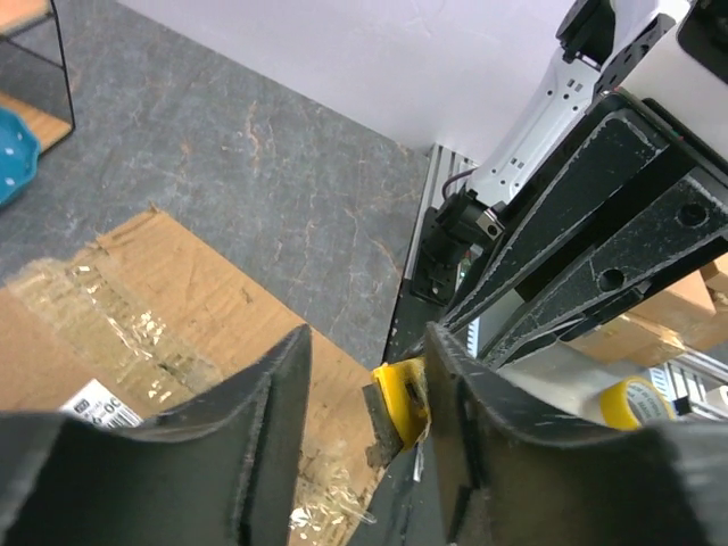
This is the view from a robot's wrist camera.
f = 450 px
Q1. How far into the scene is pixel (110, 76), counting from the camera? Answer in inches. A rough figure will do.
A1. 27 inches

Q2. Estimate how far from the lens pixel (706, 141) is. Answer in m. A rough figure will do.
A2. 0.14 metres

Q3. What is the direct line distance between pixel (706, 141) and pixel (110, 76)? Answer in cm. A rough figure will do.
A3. 78 centimetres

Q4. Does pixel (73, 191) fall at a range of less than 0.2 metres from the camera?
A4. nope

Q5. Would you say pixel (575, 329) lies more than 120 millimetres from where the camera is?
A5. yep

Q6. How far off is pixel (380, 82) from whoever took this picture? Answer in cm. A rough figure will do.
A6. 84 centimetres

